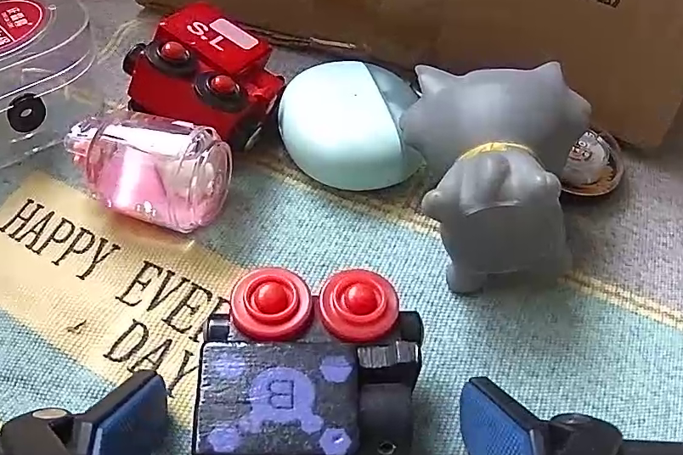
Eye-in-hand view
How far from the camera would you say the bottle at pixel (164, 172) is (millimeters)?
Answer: 182 mm
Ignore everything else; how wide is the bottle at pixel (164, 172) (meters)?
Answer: 0.032 m
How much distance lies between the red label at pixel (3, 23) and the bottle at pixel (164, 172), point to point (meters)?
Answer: 0.101 m
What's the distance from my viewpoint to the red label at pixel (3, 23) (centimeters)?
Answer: 20.9 cm
